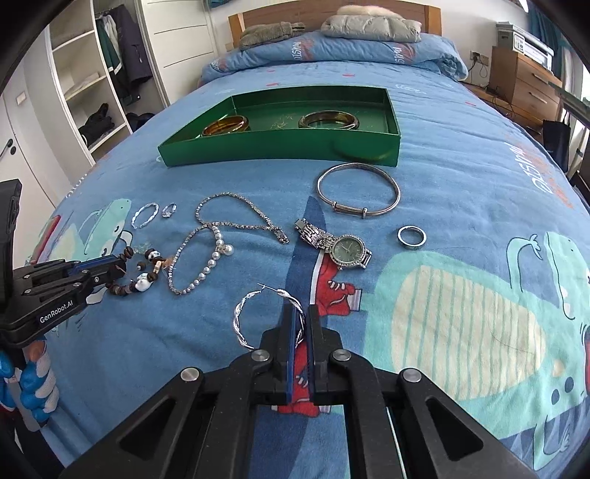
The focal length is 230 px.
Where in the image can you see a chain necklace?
(236, 217)

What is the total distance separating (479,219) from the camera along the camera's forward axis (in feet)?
0.487

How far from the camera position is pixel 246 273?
0.150 meters

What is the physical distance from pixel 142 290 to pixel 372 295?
0.177 m

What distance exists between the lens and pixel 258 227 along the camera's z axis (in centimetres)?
16.9

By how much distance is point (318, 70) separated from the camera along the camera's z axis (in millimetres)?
645

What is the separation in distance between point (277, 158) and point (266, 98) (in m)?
0.236

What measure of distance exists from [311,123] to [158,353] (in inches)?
11.86

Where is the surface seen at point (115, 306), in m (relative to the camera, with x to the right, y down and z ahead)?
(-0.169, 0.050, 0.153)

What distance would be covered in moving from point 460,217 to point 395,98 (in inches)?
14.36

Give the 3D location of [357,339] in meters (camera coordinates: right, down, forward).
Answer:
(0.032, 0.049, 0.117)

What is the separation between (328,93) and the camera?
1.067 feet

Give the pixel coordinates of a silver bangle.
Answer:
[357, 193]

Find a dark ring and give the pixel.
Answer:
(411,237)

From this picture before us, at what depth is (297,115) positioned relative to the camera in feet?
0.995

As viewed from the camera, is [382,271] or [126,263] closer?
[382,271]

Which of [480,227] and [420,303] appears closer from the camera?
[420,303]

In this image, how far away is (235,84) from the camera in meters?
0.661

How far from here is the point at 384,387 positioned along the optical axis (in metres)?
0.065

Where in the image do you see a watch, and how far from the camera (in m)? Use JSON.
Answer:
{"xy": [342, 248], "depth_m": 0.147}

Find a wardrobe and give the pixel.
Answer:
[92, 74]

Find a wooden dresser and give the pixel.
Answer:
(523, 81)

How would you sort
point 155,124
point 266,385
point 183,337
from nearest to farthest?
point 266,385 < point 183,337 < point 155,124
